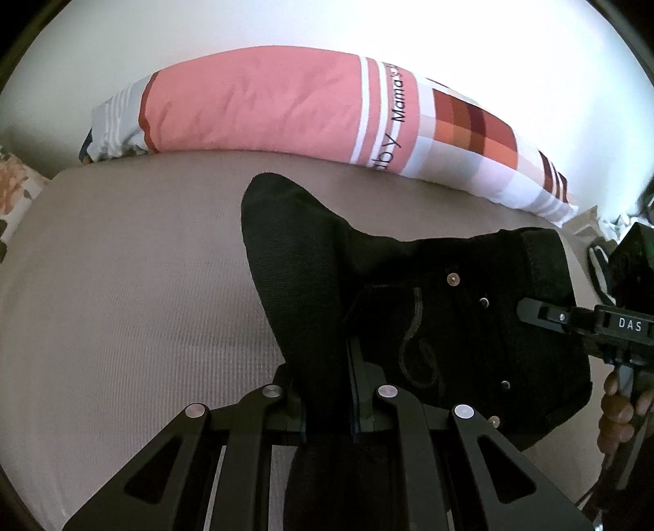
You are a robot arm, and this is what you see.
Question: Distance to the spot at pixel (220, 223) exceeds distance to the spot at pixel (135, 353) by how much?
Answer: It's 3.3 in deeper.

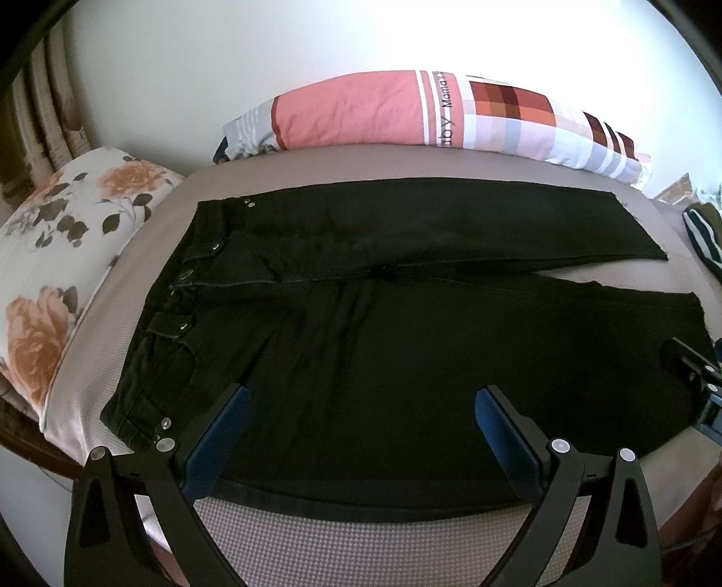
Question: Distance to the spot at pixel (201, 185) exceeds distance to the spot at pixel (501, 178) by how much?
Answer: It's 3.0 in deeper.

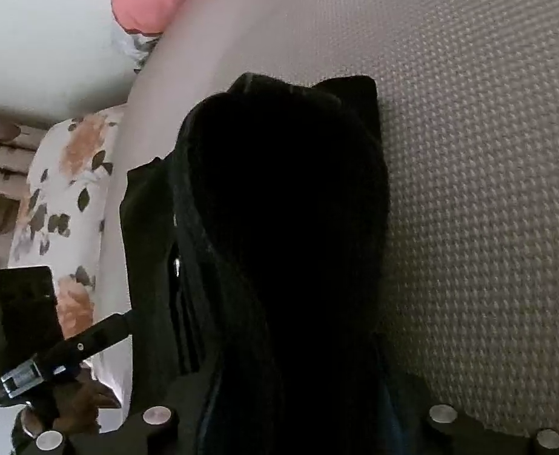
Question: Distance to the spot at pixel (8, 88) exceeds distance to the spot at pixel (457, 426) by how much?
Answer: It's 31.6 in deeper.

